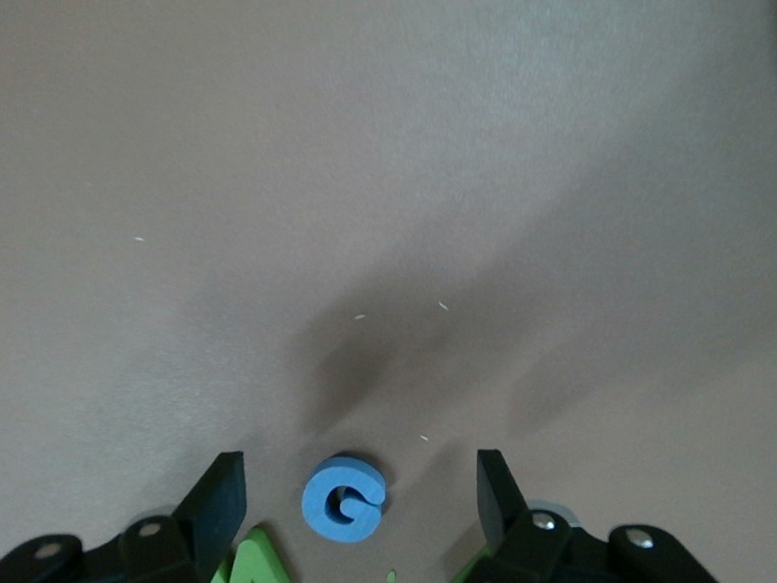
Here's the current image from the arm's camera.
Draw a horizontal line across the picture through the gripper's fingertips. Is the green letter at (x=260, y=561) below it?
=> yes
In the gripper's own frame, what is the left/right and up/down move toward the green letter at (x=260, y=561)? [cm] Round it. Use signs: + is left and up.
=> (+4, -5)
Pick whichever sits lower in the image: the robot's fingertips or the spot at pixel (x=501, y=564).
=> the spot at pixel (x=501, y=564)
